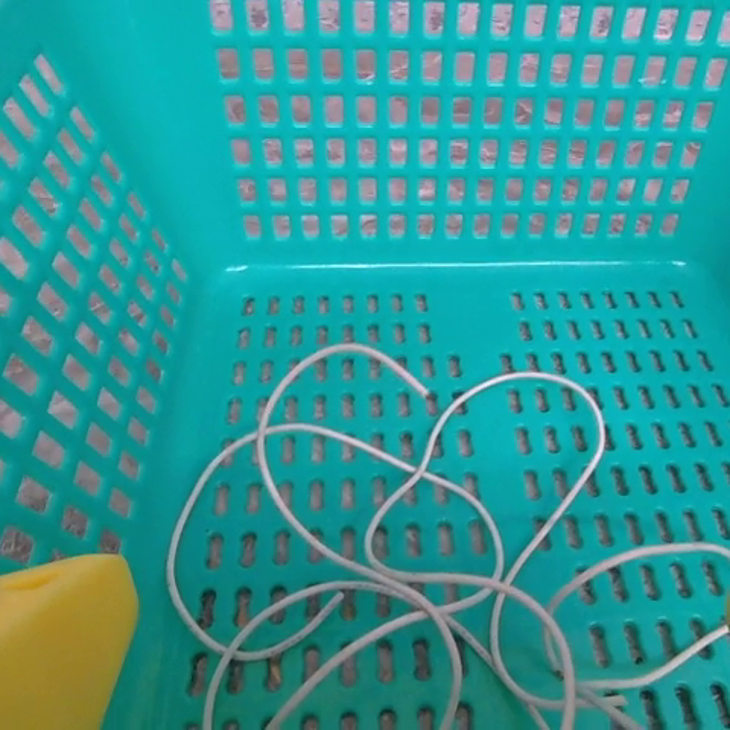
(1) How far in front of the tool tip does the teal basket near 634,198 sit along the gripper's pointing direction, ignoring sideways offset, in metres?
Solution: around 0.246 m
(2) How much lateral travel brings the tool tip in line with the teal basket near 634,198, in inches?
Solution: 4.2 in to the right
